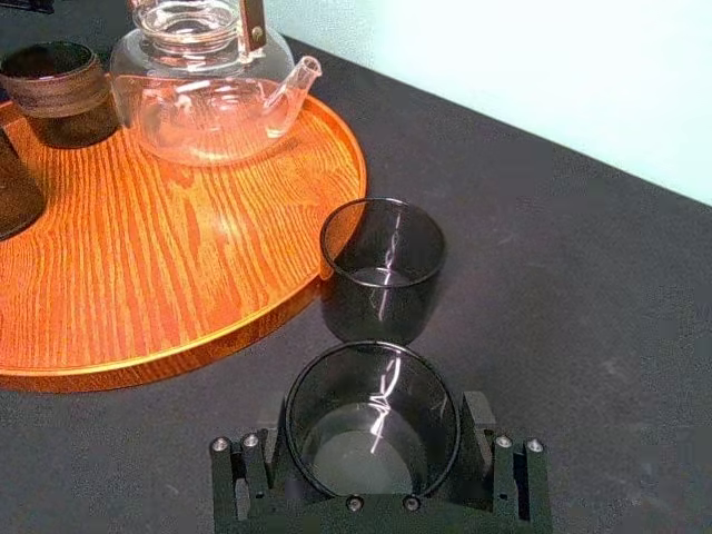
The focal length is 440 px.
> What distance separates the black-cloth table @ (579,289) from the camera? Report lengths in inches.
Depth: 10.9 inches.
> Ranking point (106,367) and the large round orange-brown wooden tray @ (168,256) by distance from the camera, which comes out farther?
The large round orange-brown wooden tray @ (168,256) is the farther one.
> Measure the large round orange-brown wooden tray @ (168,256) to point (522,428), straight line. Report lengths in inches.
About 9.1 inches apart.
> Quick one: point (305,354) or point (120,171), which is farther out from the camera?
Point (120,171), by depth.
